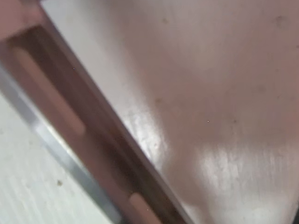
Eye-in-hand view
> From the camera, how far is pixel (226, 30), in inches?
Approximately 3.4 inches.
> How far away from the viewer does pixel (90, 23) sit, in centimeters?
Approximately 9.8 centimeters.
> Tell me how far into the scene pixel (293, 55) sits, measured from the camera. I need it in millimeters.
Approximately 81 millimeters.
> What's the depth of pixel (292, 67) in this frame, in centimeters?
Approximately 8.3 centimeters.
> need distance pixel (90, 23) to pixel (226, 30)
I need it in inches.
Approximately 1.6 inches.
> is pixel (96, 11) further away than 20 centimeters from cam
No.
